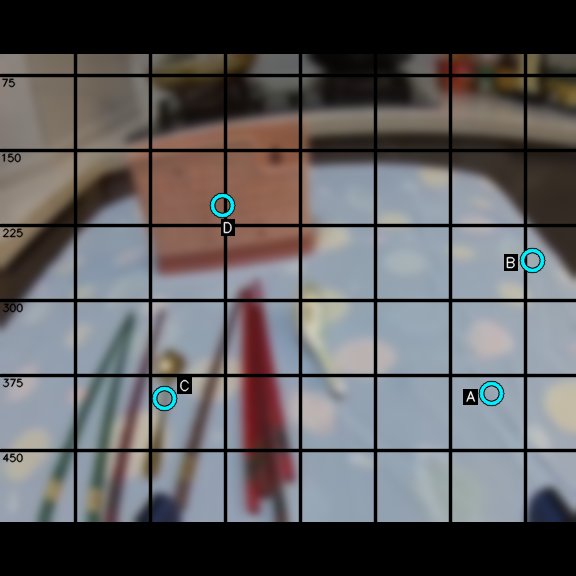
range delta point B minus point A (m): 0.148
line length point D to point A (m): 0.319
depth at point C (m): 0.327
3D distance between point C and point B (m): 0.411
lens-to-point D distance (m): 0.447
